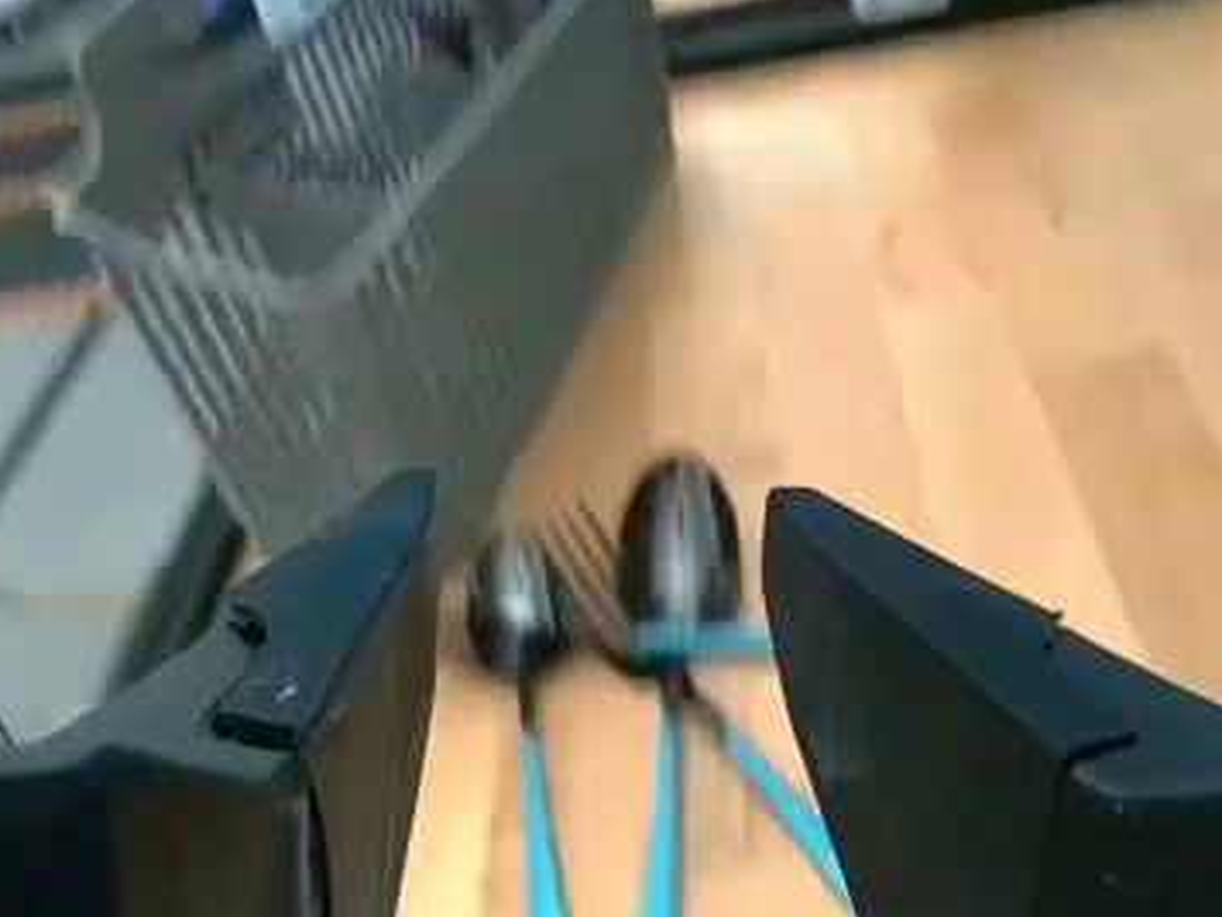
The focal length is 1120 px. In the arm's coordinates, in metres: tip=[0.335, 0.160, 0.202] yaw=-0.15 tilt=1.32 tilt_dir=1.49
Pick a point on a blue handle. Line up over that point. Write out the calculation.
Blue handle: pixel (667, 843)
Going straight down, the gripper lands: below the picture
Offset right in the picture ≈ -0.029 m
Offset up in the picture ≈ 0.089 m
Picture right, in the arm's axes = (cos(yaw), sin(yaw)) = (cos(-0.15), sin(-0.15)) = (0.989, -0.149)
Picture up, in the arm's axes = (-sin(yaw), cos(yaw)) = (0.149, 0.989)
Move = offset right × picture right + offset up × picture up = -0.029 × (0.989, -0.149) + 0.089 × (0.149, 0.989) = (-0.015, 0.092) m
Goal = tip + move = (0.335, 0.160) + (-0.015, 0.092) = (0.320, 0.252) m
Length of the move = √((-0.015)² + 0.092²) = 0.093 m
Lined up already (within 0.02 m)? 0.093 ≥ 0.02, so no
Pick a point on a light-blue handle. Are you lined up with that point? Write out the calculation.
Light-blue handle: pixel (544, 867)
Going straight down, the gripper lands: below the picture
Offset right in the picture ≈ -0.063 m
Offset up in the picture ≈ 0.087 m
Picture right, in the arm's axes = (cos(yaw), sin(yaw)) = (cos(-0.15), sin(-0.15)) = (0.989, -0.149)
Picture up, in the arm's axes = (-sin(yaw), cos(yaw)) = (0.149, 0.989)
Move = offset right × picture right + offset up × picture up = -0.063 × (0.989, -0.149) + 0.087 × (0.149, 0.989) = (-0.049, 0.095) m
Goal = tip + move = (0.335, 0.160) + (-0.049, 0.095) = (0.286, 0.255) m
Length of the move = √((-0.049)² + 0.095²) = 0.107 m
Lined up (within 0.02 m)? 0.107 ≥ 0.02, so no
